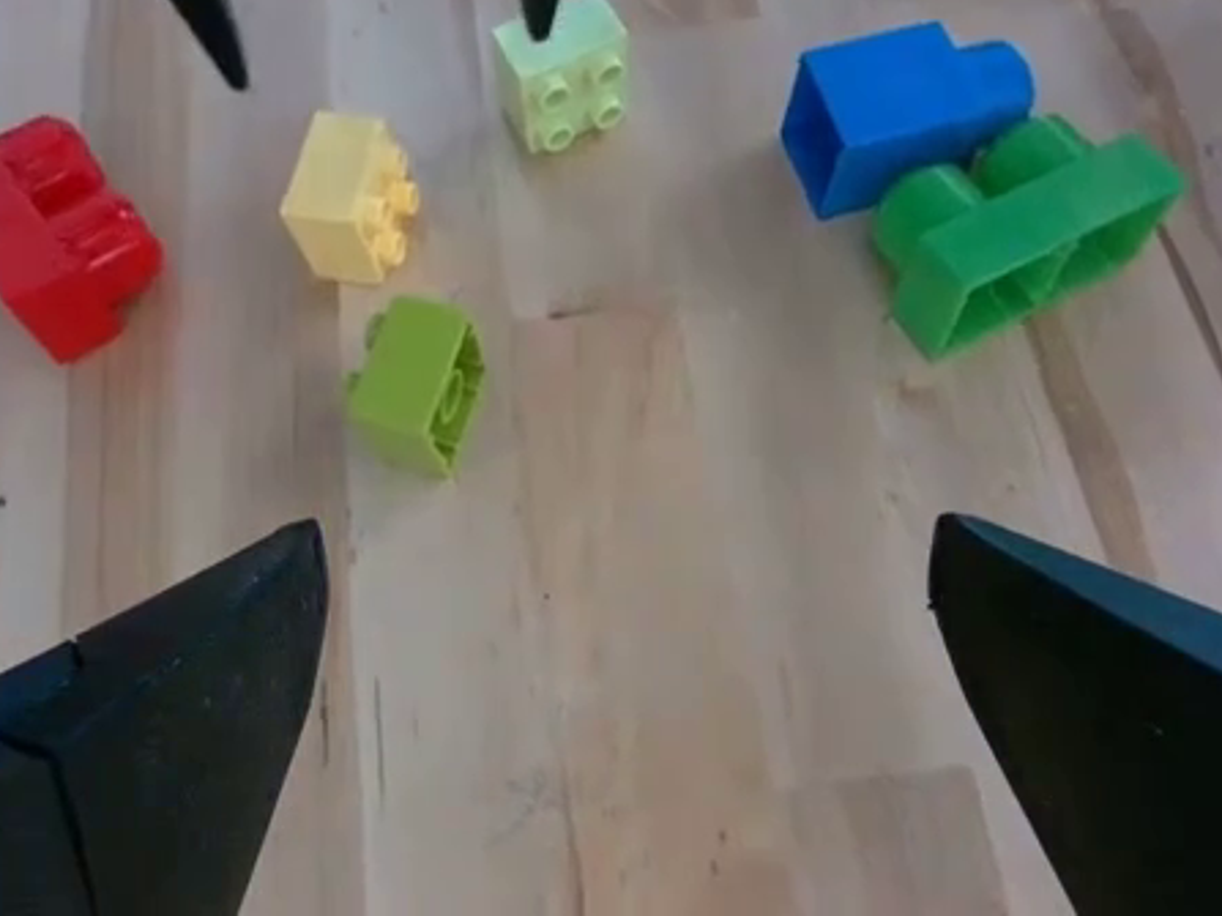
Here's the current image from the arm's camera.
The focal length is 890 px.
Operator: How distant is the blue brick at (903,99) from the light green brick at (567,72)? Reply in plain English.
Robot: Between the light green brick at (567,72) and the blue brick at (903,99), the distance is 8.5 centimetres.
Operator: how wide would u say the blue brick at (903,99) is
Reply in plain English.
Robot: The width of the blue brick at (903,99) is 3.6 centimetres.
